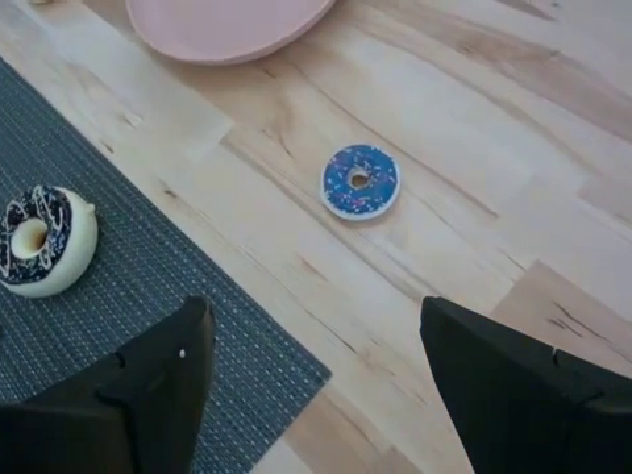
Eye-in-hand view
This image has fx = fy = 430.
I need to know: is pixel (161, 29) nearer the camera than pixel (553, 335) is?
Answer:
no
What is the distance between the camera and pixel (369, 327)?
Answer:
The camera is 10.1 inches from pixel (369, 327).
Has the brown-iced cream donut seen at (44, 240) got more than 20 inches of space between it and the camera?
Answer:
no
hey which is further back, pixel (40, 54) or pixel (149, 178)
Answer:
Pixel (40, 54) lies farther out.
I'm checking: pixel (279, 113) further than 7.3 inches from the camera?
Answer:
yes
Distance of pixel (561, 150) from the lens?
Answer:
Roughly 10.4 inches.
